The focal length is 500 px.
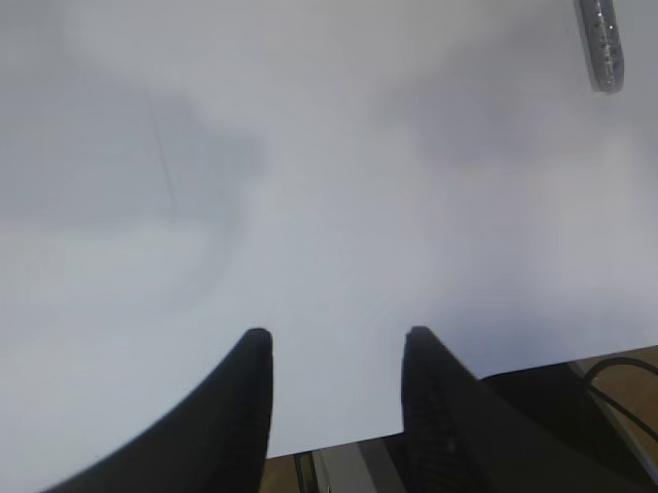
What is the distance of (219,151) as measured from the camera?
0.847 ft

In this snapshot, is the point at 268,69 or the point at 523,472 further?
the point at 268,69

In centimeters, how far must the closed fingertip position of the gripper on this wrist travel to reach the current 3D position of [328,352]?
16.2

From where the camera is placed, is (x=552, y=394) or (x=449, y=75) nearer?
(x=449, y=75)

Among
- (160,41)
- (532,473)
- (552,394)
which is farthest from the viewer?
(552,394)

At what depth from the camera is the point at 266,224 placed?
0.266 metres

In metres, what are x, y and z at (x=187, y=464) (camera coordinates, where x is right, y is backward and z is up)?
(-0.018, -0.067, -0.031)

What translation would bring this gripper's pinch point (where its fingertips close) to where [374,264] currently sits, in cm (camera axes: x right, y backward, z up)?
(2.3, -15.6, 1.2)

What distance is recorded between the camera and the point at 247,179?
0.261 metres

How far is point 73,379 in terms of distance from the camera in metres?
0.262

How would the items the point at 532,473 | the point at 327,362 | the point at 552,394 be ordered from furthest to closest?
the point at 552,394 > the point at 327,362 > the point at 532,473

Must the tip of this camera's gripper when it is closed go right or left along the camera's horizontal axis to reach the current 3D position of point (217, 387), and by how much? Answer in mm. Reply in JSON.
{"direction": "left", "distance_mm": 22}

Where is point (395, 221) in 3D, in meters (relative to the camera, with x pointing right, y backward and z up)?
(0.036, -0.275, 0.004)

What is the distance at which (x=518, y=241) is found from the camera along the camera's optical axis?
0.937 feet

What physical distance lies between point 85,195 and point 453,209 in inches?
7.51

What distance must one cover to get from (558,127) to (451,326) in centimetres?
12.5

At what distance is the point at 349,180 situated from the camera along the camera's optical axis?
0.881 ft

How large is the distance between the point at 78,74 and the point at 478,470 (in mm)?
250

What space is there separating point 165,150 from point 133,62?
0.044 meters

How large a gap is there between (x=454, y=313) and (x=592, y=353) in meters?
0.090

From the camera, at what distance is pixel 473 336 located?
0.948 ft

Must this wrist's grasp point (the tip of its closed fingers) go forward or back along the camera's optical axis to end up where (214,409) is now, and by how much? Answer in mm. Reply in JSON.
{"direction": "back", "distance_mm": 38}

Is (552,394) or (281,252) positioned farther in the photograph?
(552,394)

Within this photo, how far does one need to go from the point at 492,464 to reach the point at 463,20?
249mm

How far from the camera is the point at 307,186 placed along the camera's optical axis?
0.266 metres

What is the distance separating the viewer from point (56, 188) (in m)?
0.250

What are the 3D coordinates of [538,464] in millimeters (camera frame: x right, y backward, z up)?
(27, -67, -31)
